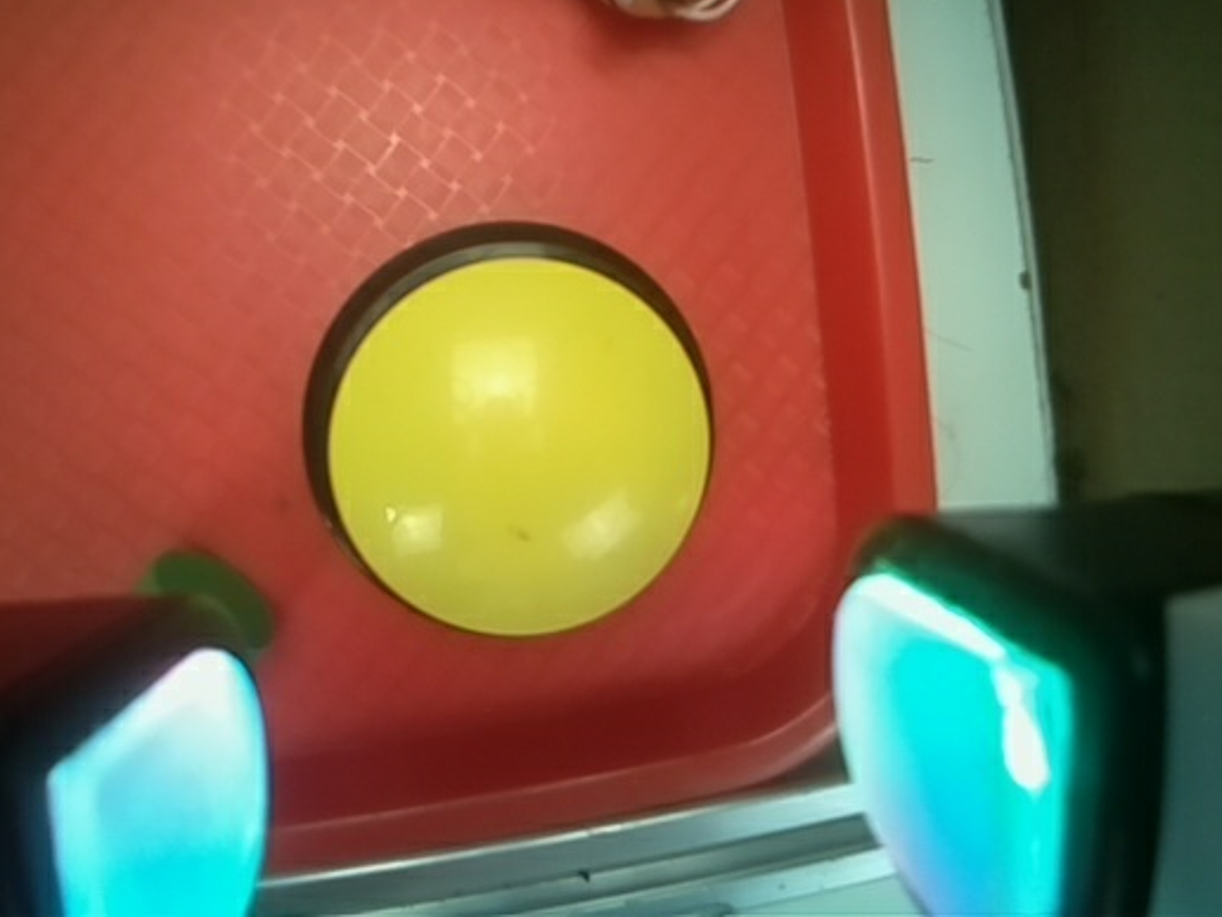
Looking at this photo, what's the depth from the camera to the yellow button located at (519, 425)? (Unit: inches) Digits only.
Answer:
5.4
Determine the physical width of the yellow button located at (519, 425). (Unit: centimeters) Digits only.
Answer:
6.9
